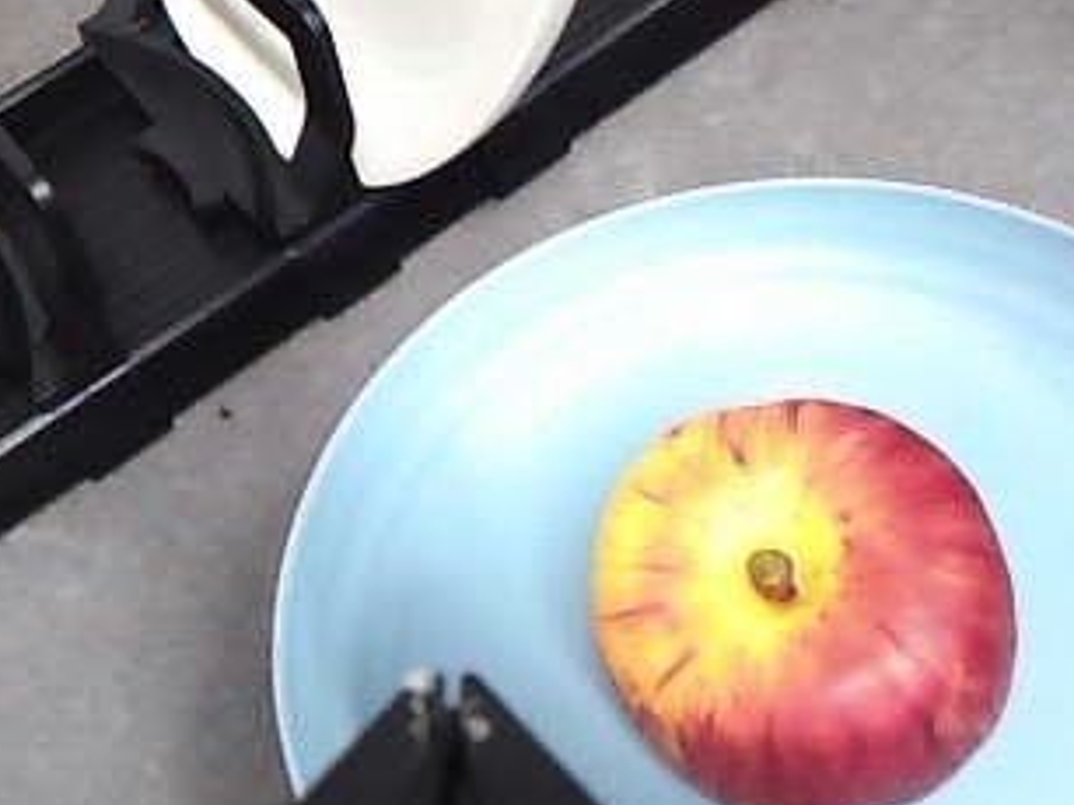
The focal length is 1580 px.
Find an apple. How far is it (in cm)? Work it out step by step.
Pixel: (806, 624)
Endpoints: (592, 610), (1012, 610)
Size in pixels = 1012 - 592 = 420 px
True size ≈ 6.6 cm
Depth = focal length * true size / size in pixels = 1580 * 6.6 / 420 = 24.8 cm
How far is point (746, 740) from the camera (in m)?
0.252
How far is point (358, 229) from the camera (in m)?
0.380
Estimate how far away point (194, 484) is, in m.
0.372
